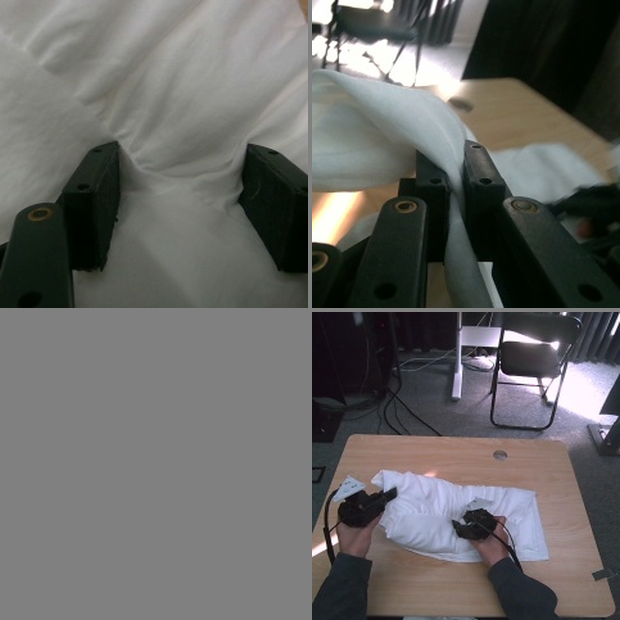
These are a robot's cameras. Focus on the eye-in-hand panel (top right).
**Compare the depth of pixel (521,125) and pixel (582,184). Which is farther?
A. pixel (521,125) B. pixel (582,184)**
A. pixel (521,125)

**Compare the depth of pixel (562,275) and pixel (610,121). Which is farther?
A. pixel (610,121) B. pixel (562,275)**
A. pixel (610,121)

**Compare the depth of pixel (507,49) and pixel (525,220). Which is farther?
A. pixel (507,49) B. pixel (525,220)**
A. pixel (507,49)

